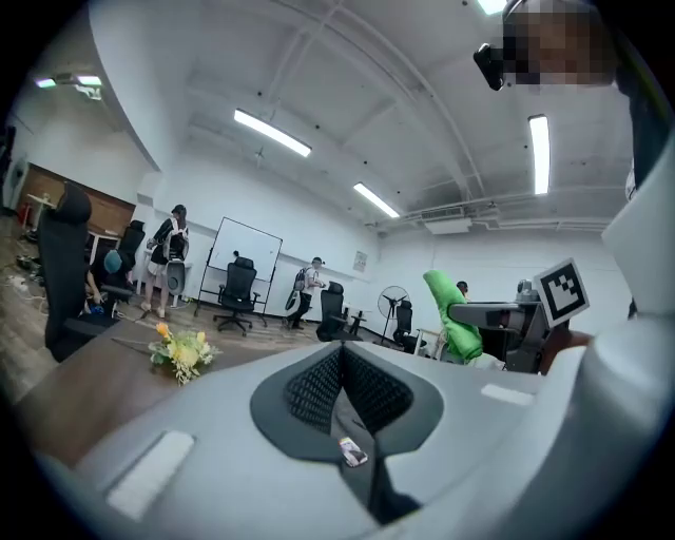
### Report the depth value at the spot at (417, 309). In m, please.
~3.41 m

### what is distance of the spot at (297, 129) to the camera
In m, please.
~2.05 m

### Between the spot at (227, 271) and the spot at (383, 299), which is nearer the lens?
The spot at (227, 271)

